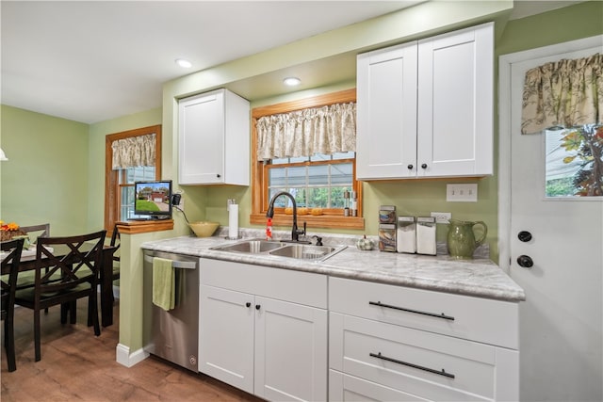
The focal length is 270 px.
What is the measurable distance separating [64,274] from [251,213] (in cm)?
180

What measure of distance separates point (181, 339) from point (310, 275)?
120cm

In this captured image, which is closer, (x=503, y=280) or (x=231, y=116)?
(x=503, y=280)

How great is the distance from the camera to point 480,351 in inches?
44.7

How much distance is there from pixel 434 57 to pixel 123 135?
12.7 ft

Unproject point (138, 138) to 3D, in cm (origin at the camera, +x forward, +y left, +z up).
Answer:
(357, 218, 83)

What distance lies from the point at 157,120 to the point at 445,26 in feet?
10.8

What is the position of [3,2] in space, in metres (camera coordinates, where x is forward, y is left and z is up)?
(1.59, 1.77, 1.18)

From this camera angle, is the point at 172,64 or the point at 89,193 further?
the point at 89,193

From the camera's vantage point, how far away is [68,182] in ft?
12.5

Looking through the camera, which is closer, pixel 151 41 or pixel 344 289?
pixel 344 289

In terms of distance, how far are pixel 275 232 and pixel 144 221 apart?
1091mm

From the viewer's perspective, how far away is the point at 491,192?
173 centimetres

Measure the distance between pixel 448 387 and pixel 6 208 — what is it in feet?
15.5

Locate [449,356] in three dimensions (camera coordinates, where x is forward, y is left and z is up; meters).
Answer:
(1.19, -0.66, -0.69)

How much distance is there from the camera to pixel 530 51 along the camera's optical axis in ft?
5.35

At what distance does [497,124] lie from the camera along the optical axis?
1.69 metres

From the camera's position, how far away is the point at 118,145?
147 inches

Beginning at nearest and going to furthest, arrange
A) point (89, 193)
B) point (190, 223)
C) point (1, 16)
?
point (1, 16)
point (190, 223)
point (89, 193)

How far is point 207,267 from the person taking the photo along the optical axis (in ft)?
6.03

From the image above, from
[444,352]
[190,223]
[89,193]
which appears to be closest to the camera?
[444,352]

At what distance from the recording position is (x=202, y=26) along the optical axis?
5.94 feet

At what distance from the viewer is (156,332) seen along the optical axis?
2078 millimetres
